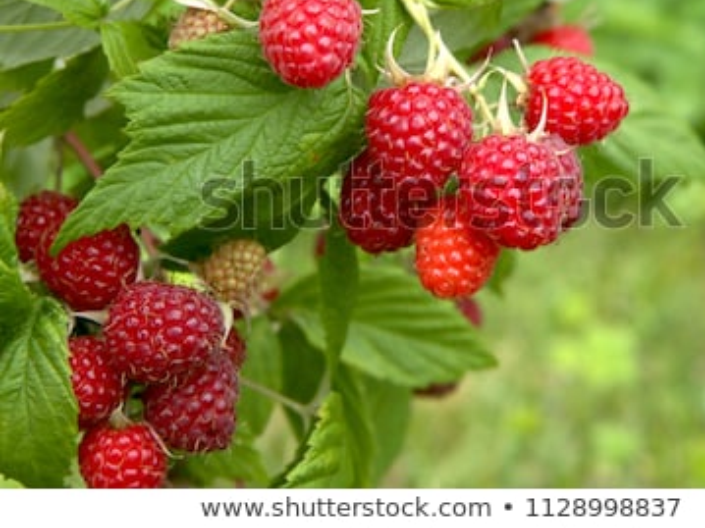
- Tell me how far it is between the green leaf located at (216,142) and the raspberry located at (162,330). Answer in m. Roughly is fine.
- About 0.04 metres
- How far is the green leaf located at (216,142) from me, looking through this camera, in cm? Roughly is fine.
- About 41 centimetres
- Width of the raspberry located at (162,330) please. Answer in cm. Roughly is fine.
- About 2 centimetres
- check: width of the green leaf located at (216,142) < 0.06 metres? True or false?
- True
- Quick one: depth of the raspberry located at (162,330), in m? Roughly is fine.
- About 0.40 metres
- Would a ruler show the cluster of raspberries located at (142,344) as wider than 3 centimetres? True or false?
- True
